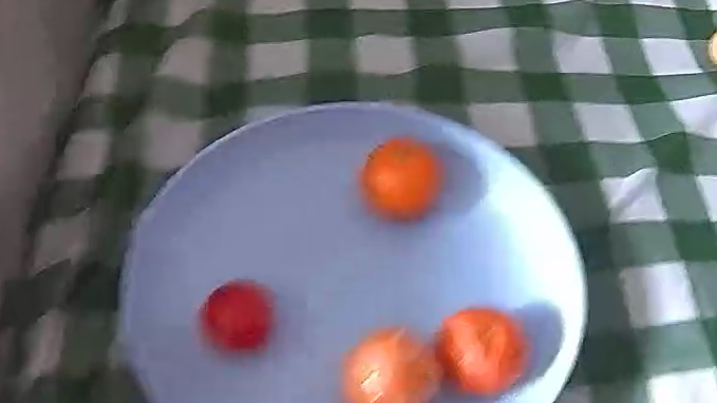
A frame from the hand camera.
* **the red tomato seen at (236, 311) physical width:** 30 millimetres
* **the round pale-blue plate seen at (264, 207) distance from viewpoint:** 366 millimetres
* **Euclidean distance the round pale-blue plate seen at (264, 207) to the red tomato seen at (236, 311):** 66 millimetres
